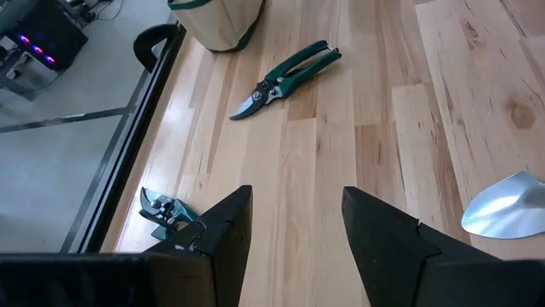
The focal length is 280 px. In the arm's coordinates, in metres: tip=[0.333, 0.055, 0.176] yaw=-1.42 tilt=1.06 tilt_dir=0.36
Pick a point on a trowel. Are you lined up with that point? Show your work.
Trowel: at (504, 214)
Spot straight below the gripper: (352, 293)
Gap right in the picture: about 0.131 m
Gap up in the picture: about 0.048 m
Picture right, in the arm's axes = (cos(yaw), sin(yaw)) = (cos(-1.42), sin(-1.42)) = (0.150, -0.989)
Picture up, in the arm's axes = (-sin(yaw), cos(yaw)) = (0.989, 0.150)
Move = gap right * picture right + gap up * picture up = 0.131 * (0.150, -0.989) + 0.048 * (0.989, 0.150) = (0.067, -0.122) m
Goal = tip + move = (0.333, 0.055) + (0.067, -0.122) = (0.400, -0.067) m
Length of the move = sqrt(0.067^2 + (-0.122)^2) = 0.139 m
Lined up (within 0.02 m)? 0.139 >= 0.02, so no
